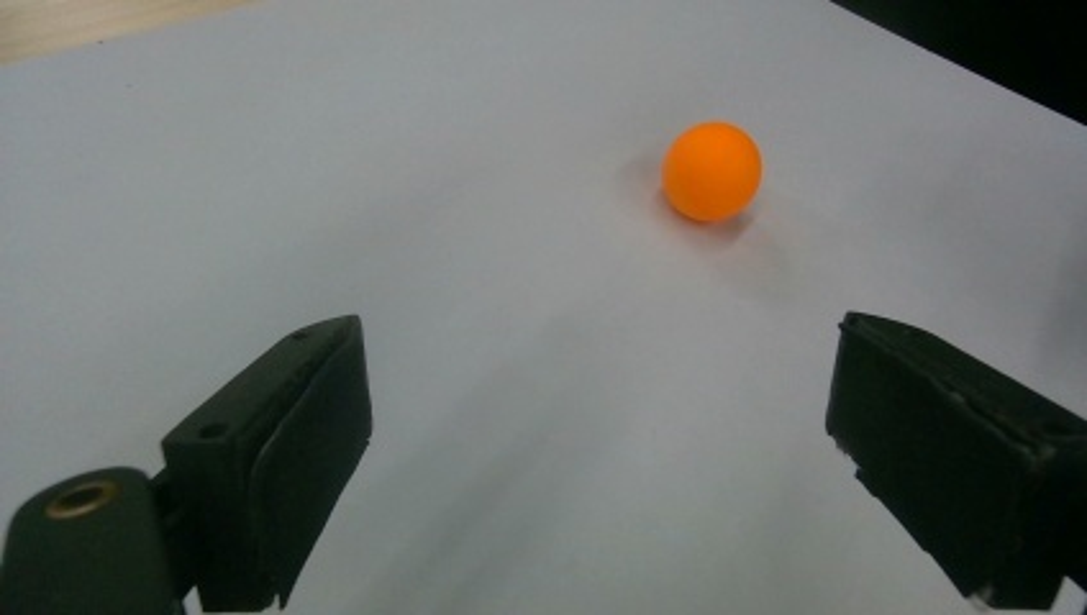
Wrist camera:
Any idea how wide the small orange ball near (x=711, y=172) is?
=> about 3.7 cm
